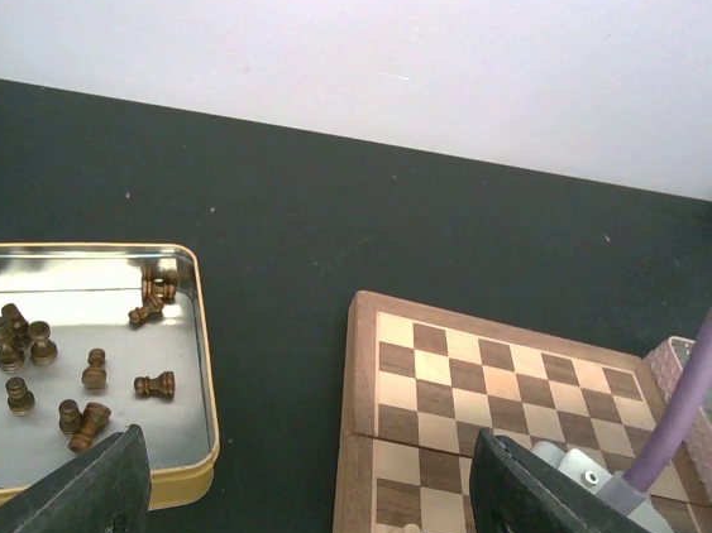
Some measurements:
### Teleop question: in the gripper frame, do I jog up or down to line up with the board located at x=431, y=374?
Down

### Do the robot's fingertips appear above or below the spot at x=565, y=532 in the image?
Above

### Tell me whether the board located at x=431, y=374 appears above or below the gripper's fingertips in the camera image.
Above

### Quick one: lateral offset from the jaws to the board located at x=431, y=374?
Right: 9 cm

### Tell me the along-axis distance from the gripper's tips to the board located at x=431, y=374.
Approx. 26 cm

